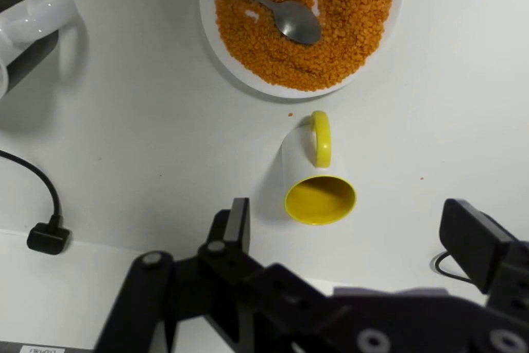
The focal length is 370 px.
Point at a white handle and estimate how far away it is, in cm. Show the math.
Location: (51, 14)
Endpoints: (9, 38), (74, 2)
Span in the image = √((74 − 9)² + (38 − 2)²) = 74 px
Real span ≈ 6.0 cm
Depth = focal length × real span / span in the image = 370 × 6.0 / 74 = 30.0 cm
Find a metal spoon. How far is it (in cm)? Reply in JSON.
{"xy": [296, 22], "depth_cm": 35.3}
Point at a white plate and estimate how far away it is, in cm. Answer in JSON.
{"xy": [283, 91], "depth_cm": 39.4}
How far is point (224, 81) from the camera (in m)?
0.408
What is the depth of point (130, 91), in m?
0.418
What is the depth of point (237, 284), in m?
0.094
